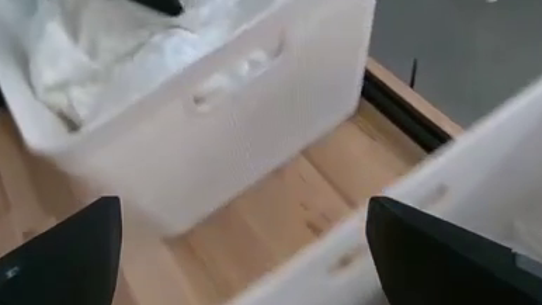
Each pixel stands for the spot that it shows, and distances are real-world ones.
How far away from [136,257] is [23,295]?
0.425 metres

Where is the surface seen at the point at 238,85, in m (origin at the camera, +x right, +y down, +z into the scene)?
(-0.026, -0.051, 0.340)

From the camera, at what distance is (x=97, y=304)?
8.6 cm

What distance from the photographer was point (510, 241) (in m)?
0.398

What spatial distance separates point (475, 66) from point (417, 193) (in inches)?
60.37

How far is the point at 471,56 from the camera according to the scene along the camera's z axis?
1.631 metres

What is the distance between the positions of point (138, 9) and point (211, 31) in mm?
64

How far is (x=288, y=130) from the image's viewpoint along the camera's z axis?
0.441 meters

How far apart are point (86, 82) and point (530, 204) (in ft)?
1.148

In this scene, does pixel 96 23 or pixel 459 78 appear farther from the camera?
pixel 459 78

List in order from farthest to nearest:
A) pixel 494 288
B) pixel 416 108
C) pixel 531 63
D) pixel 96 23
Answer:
pixel 531 63, pixel 416 108, pixel 96 23, pixel 494 288

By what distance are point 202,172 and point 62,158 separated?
0.141 metres

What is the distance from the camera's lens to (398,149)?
0.483 metres

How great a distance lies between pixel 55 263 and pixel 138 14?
0.337 meters

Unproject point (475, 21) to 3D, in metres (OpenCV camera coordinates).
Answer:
(0.713, -0.465, 1.706)

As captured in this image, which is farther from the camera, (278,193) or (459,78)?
(459,78)

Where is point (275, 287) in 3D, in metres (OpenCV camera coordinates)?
(0.001, 0.061, 0.210)

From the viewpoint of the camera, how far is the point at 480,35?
166.9cm

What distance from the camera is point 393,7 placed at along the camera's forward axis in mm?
1805

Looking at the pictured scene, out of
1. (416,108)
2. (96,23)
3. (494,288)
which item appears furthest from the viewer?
(416,108)

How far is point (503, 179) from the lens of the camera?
0.297 meters

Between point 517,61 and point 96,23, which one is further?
point 517,61

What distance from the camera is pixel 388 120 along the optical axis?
50.3 centimetres
